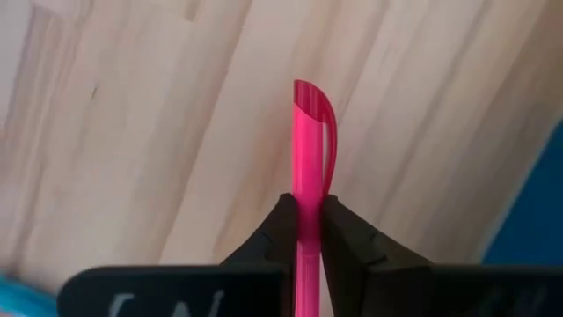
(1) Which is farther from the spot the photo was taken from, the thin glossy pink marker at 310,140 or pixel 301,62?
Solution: Pixel 301,62.
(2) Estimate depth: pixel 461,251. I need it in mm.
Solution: 136 millimetres.
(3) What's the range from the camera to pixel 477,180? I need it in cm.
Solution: 13.2 centimetres.
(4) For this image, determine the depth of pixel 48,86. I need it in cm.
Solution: 13.1 centimetres.
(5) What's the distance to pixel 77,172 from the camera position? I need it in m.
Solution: 0.136 metres.
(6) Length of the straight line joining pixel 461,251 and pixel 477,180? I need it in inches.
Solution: 1.4 inches.
